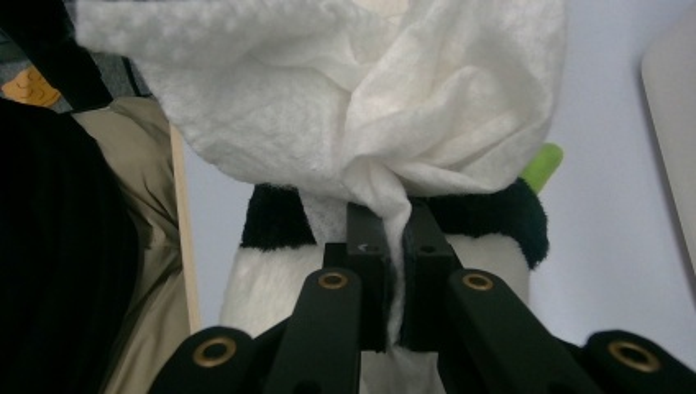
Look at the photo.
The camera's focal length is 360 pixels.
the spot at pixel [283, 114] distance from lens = 0.093 metres
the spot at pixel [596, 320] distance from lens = 0.225 metres
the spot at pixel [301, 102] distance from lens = 0.094 metres
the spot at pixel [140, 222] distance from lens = 0.355 metres
